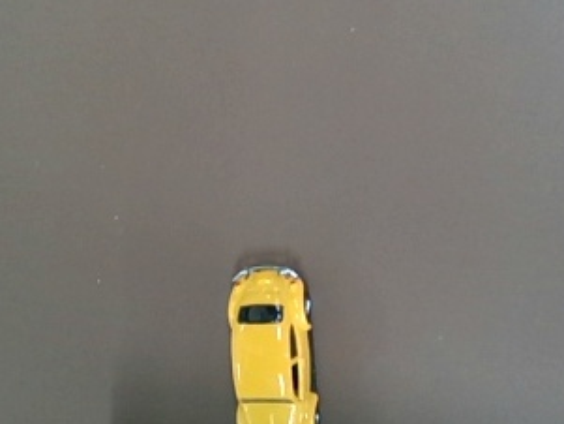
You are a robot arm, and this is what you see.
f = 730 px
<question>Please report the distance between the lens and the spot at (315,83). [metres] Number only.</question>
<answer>0.411</answer>
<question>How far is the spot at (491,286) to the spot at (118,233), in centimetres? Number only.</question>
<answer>22.5</answer>
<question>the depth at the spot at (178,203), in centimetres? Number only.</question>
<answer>43.9</answer>
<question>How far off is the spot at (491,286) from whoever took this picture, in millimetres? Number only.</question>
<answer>401</answer>
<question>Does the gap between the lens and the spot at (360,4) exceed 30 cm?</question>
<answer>Yes</answer>
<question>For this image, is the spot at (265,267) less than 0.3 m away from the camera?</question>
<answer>No</answer>
